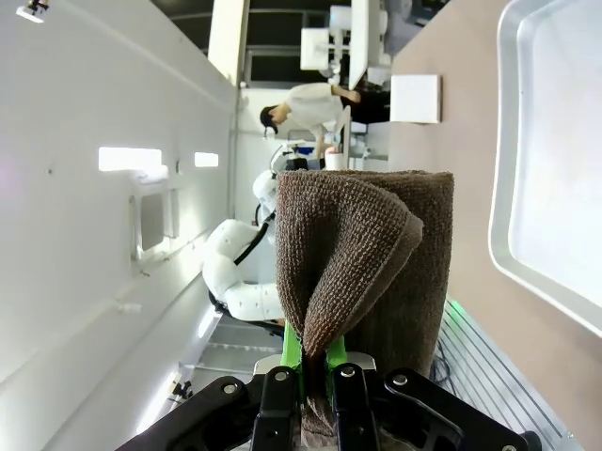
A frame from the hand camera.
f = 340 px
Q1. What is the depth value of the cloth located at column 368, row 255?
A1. 0.4 feet

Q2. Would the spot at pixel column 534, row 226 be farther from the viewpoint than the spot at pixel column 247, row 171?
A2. No

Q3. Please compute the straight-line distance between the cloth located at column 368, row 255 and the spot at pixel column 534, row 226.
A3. 1.2 feet

